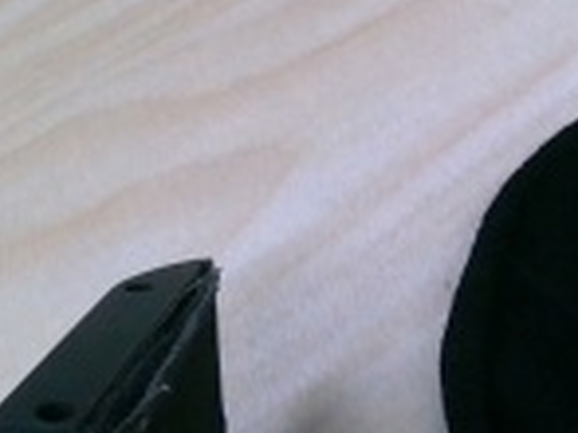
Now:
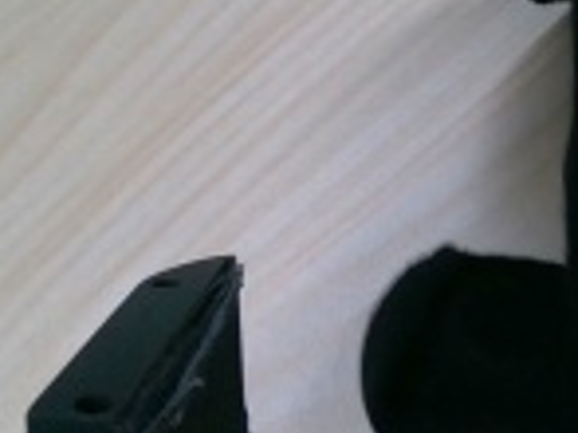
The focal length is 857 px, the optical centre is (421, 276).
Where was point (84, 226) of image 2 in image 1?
out of view
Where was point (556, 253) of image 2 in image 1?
moved
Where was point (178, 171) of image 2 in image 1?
out of view
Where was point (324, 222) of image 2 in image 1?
out of view
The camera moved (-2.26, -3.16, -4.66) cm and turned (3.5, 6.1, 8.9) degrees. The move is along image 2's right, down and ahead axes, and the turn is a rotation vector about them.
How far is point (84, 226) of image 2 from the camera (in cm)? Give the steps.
Same point in image 1: out of view, so can't triangulate
Estimated depth ≈ 20.0 cm
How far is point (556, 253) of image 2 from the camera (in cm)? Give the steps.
Same point in image 1: it moved, so can't triangulate
Estimated depth ≈ 18.4 cm
